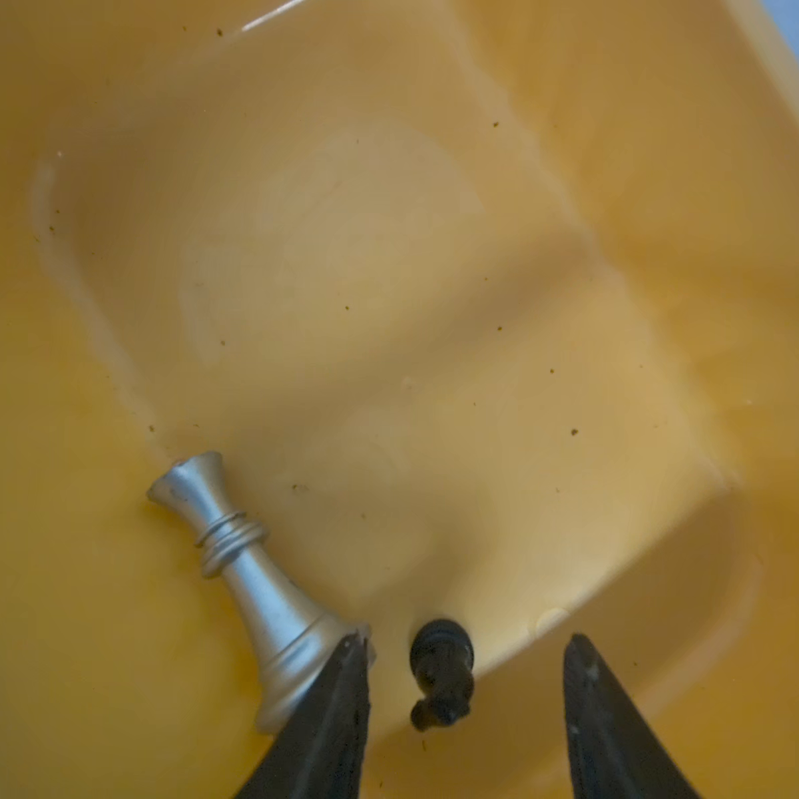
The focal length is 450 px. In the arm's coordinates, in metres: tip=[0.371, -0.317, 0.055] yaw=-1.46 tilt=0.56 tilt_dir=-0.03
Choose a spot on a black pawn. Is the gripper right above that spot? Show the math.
Black pawn: pixel (441, 674)
Going straight down, the gripper lands at: (441, 605)
Gap right in the image ~ -0.001 m
Gap up in the image ~ -0.012 m
Image right, in the arm's axes = (cos(yaw), sin(yaw)) = (cos(-1.46), sin(-1.46)) = (0.111, -0.994)
Image up, in the arm's axes = (-sin(yaw), cos(yaw)) = (0.994, 0.111)
Move = gap right * image right + gap up * image up = -0.001 * (0.111, -0.994) + (-0.012) * (0.994, 0.111) = (-0.012, 0.000) m
Target = tip + move = (0.371, -0.317) + (-0.012, 0.000) = (0.359, -0.317) m
Length of the move = sqrt((-0.012)**2 + 0.000**2) = 0.012 m
Lined up (within 0.02 m)? 0.012 < 0.02, so yes
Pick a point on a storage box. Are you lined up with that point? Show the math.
Storage box: pixel (552, 207)
Going straight down, the gripper lands at: (441, 605)
Gap right in the image ~ 0.033 m
Gap up in the image ~ 0.104 m
Image right, in the arm's axes = (cos(yaw), sin(yaw)) = (cos(-1.46), sin(-1.46)) = (0.111, -0.994)
Image up, in the arm's axes = (-sin(yaw), cos(yaw)) = (0.994, 0.111)
Move = gap right * image right + gap up * image up = 0.033 * (0.111, -0.994) + 0.104 * (0.994, 0.111) = (0.107, -0.021) m
Target = tip + move = (0.371, -0.317) + (0.107, -0.021) = (0.478, -0.338) m
Length of the move = sqrt(0.107**2 + (-0.021)**2) = 0.109 m
Lined up (within 0.02 m)? 0.109 >= 0.02, so no
